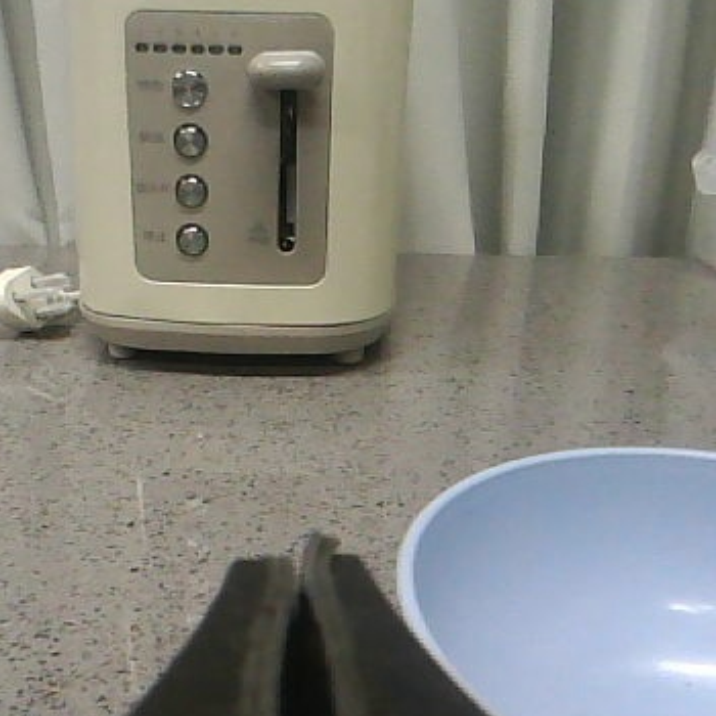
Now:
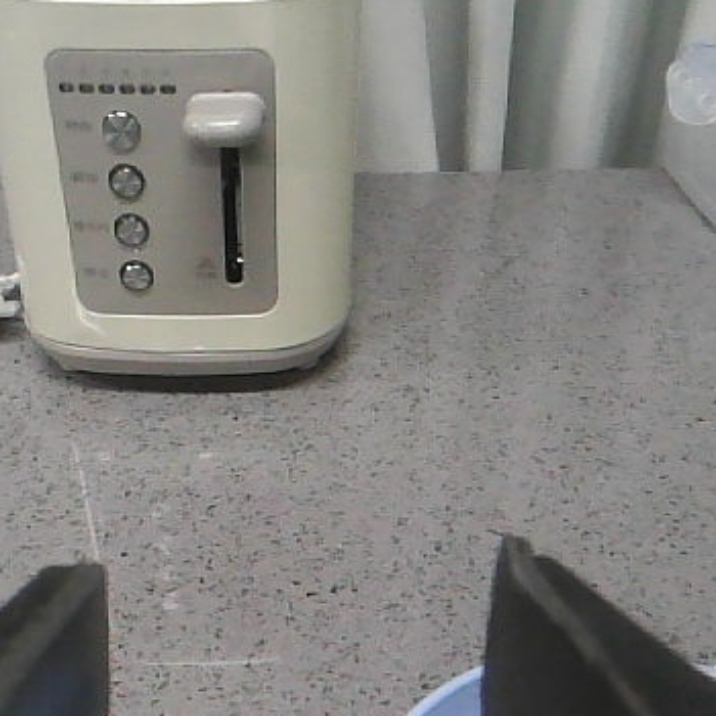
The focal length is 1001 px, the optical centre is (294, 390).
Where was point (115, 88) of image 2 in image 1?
[187, 49]
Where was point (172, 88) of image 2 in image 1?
[239, 49]
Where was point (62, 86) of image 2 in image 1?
[138, 47]
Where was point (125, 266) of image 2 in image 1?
[182, 229]
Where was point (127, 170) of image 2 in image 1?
[192, 130]
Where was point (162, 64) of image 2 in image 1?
[231, 26]
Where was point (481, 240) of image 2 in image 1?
[520, 294]
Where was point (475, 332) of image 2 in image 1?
[517, 347]
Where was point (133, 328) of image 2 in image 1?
[185, 297]
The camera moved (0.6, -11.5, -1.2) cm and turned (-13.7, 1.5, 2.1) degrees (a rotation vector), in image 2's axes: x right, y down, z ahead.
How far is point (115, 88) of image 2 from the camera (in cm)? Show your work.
Same point in image 1: (187, 49)
Lens distortion: small
Without the rotation = (187, 49) rotated by (13.7, -1.5, -2.1) degrees = (127, -244)
Shift in y = -244 - 88 = -332 px
Pixels from centre = -244 - 390 = -634 px
Depth = (focal length * move down - pixels from centre * move ahead) / shift = (1001 * (-11.5) - (-634) * (-1.2)) / (-332) = (-11511.5 - 760.8) / (-332) = -12272.3 / (-332) = 37.0 cm
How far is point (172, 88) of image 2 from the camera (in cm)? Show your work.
Same point in image 1: (239, 49)
Lens distortion: small
Without the rotation = (239, 49) rotated by (13.7, -1.5, -2.1) degrees = (185, -246)
Shift in y = -246 - 88 = -334 px
Pixels from centre = -246 - 390 = -636 px
Depth = (focal length * move down - pixels from centre * move ahead) / shift = (1001 * (-11.5) - (-636) * (-1.2)) / (-334) = (-11511.5 - 763.2) / (-334) = -12274.7 / (-334) = 36.8 cm
